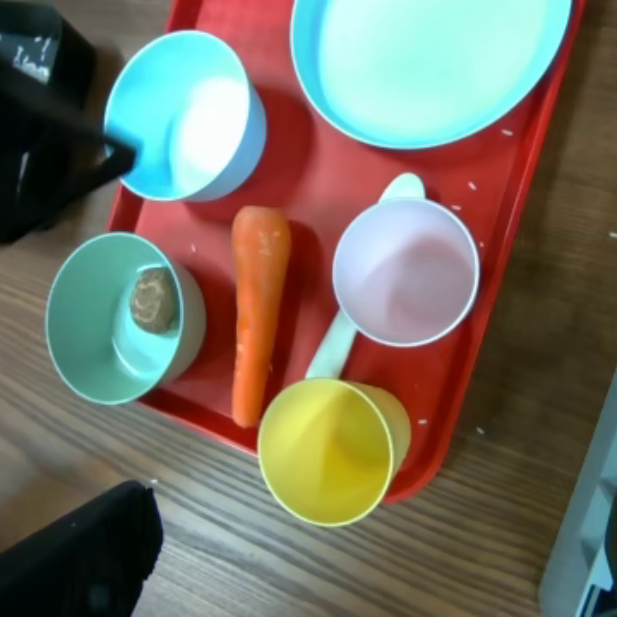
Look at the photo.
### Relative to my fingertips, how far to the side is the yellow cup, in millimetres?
28 millimetres left.

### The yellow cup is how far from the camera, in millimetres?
353 millimetres.

